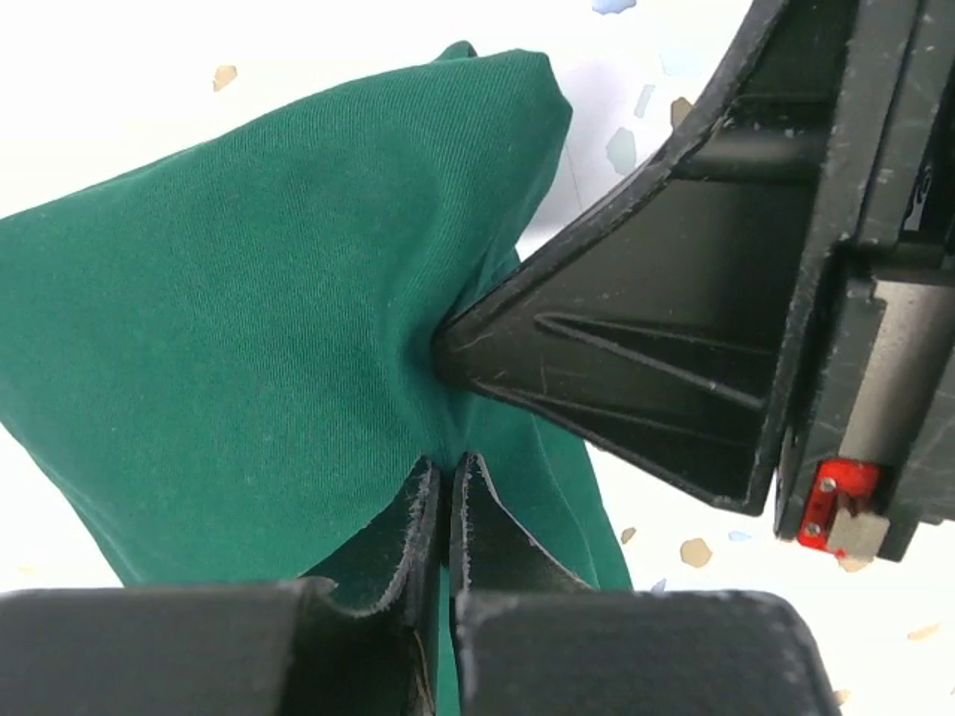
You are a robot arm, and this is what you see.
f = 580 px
<question>pointing line of jaws within 4 centimetres of the green cloth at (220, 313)
Write 1 for yes and 0 for no.</question>
<answer>0</answer>
<question>If the end effector travels 5 centimetres straight along where it's pointed, does it stop short of the green cloth? Write 1 for yes and 0 for no.</question>
<answer>0</answer>
